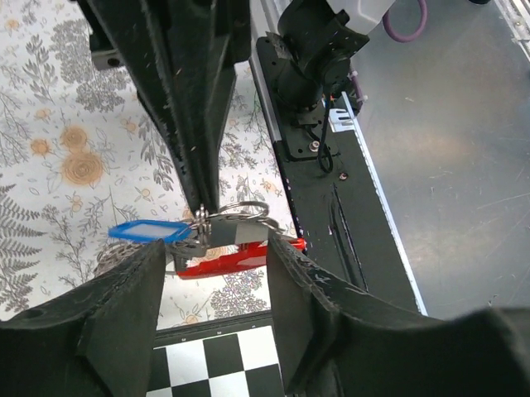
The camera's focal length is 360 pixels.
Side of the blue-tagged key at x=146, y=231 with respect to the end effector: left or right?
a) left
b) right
a
